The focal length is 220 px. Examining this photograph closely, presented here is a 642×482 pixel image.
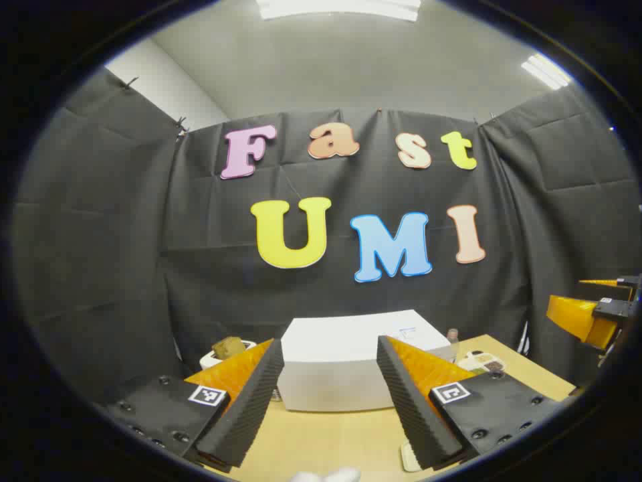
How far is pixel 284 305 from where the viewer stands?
0.857m

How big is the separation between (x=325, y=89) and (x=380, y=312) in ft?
7.788

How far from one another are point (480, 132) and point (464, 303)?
4.203 feet

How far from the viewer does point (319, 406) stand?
41.9cm

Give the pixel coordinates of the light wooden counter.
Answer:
(328, 436)

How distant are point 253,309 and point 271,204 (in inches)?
20.90

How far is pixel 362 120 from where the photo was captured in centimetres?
104.7

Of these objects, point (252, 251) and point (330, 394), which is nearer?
point (330, 394)

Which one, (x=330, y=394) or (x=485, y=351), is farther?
(x=485, y=351)

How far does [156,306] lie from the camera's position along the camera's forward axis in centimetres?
70.8

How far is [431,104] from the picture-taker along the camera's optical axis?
1567 millimetres

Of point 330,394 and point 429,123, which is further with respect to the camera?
point 429,123

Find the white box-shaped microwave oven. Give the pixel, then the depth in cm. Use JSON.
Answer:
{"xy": [342, 375], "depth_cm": 41.5}

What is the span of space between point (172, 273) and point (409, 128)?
60.13 inches

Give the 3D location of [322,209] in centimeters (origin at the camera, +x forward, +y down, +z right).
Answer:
(93.5, -15.6, 0.4)

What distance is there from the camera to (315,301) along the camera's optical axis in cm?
86.8

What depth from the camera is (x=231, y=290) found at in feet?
2.781

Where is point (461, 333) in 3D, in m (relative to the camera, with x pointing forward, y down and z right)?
(0.788, 0.509, 0.680)

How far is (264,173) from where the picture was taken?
0.986 metres
